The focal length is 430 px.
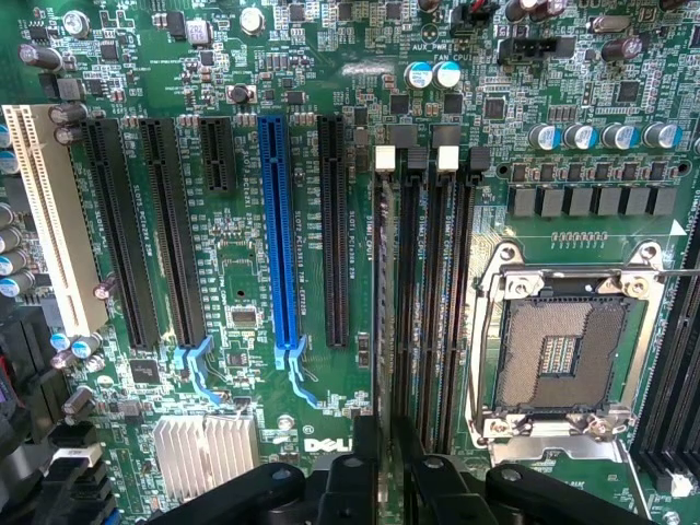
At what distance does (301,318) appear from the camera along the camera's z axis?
182mm

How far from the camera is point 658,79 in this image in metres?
0.147

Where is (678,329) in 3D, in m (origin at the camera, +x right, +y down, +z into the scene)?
(0.136, 0.026, 0.176)

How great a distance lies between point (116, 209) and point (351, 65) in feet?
0.327

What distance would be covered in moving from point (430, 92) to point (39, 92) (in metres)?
0.137

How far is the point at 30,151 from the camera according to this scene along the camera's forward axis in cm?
14.3

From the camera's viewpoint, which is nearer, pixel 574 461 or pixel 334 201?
pixel 334 201

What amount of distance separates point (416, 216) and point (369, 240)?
2.0 cm

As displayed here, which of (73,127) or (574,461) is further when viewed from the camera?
(574,461)

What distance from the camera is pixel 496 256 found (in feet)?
0.556

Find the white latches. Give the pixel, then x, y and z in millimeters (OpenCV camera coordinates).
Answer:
(384,158), at (11, -36, 140)

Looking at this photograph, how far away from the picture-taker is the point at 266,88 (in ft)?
0.490

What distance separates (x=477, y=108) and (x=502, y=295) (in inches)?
2.89

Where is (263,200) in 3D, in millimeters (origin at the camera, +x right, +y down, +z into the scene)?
(-33, -25, 163)

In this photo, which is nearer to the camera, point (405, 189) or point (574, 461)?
point (405, 189)

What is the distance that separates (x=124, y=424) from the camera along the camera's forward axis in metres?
0.203

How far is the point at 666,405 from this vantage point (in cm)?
19.3

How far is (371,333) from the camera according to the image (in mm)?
184

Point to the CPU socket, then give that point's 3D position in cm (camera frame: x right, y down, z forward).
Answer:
(560, 349), at (9.2, 3.5, 18.5)
